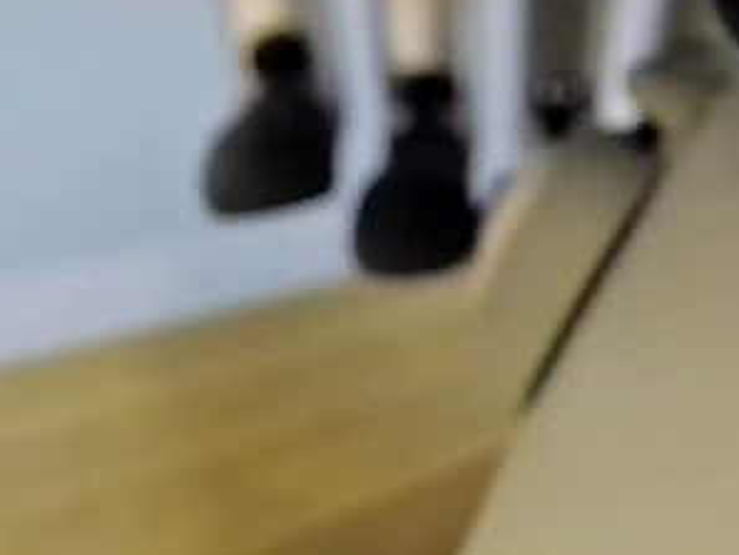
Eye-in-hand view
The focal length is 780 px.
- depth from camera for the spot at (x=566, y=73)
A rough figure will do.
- 120 millimetres
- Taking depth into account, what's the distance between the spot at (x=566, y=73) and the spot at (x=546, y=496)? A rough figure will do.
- 65 millimetres
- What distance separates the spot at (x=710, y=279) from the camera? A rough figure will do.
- 89 millimetres
